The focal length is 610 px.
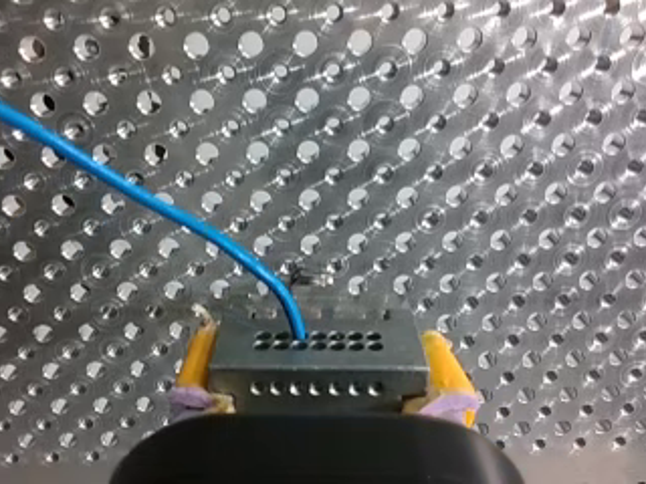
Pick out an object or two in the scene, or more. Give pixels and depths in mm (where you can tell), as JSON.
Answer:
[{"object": "grey connector block", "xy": [315, 374], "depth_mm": 122}, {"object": "blue cable", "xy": [87, 162]}]

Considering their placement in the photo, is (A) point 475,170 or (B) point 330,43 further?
(A) point 475,170

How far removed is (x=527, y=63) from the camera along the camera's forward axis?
23.0 centimetres

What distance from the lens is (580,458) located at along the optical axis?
0.303 m

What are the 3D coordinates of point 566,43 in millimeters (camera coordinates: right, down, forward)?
(89, -73, 228)

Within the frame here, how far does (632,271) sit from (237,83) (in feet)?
0.604

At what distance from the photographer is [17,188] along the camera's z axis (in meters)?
0.243

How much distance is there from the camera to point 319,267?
0.851 ft

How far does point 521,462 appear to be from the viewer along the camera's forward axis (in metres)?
0.303

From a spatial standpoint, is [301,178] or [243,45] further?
[301,178]

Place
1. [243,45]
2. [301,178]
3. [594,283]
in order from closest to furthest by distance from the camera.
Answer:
[243,45]
[301,178]
[594,283]

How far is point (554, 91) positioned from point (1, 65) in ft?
0.678

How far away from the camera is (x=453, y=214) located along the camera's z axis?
0.252 m

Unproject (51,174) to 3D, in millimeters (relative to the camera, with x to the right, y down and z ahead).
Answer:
(-108, -27, 241)

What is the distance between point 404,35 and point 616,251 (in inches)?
5.05

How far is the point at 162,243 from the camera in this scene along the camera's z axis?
0.254 metres

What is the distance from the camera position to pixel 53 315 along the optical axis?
264 millimetres

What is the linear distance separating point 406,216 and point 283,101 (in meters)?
0.068
